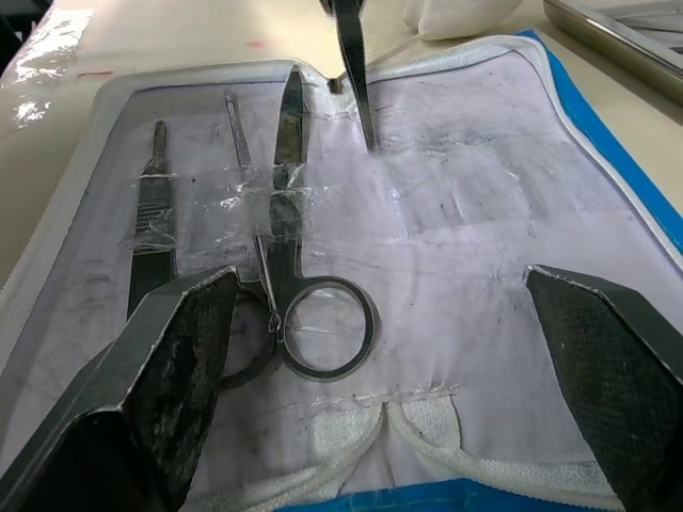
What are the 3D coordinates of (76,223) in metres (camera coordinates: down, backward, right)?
(-0.009, -0.125, -0.080)

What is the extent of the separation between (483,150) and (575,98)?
0.055m

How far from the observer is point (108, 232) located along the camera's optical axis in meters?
0.122

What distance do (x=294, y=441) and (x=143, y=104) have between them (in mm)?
149

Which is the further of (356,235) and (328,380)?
(356,235)

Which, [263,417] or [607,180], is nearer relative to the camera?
[263,417]

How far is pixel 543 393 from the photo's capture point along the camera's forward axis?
3.35 inches

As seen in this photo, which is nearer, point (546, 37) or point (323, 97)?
point (323, 97)

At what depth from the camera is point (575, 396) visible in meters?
0.079

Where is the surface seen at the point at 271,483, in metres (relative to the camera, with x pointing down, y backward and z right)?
(0.043, -0.077, -0.013)

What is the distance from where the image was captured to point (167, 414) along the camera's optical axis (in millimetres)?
63

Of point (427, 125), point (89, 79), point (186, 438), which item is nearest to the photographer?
point (186, 438)

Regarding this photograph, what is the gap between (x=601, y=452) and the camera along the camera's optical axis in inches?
2.79

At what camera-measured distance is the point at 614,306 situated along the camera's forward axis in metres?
0.069

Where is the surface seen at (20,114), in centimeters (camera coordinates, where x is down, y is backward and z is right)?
(-5.8, -17.2, -13.4)

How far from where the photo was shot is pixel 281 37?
218 mm

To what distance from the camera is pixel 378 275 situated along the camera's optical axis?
0.348 feet

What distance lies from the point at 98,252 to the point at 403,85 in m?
0.127

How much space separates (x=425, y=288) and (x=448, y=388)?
2.5 cm

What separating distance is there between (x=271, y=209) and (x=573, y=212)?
86 mm

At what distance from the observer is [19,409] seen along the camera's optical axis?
8.8cm

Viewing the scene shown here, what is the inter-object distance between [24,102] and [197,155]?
0.104 metres

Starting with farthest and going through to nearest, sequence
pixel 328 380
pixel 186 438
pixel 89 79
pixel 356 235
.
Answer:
pixel 89 79
pixel 356 235
pixel 328 380
pixel 186 438
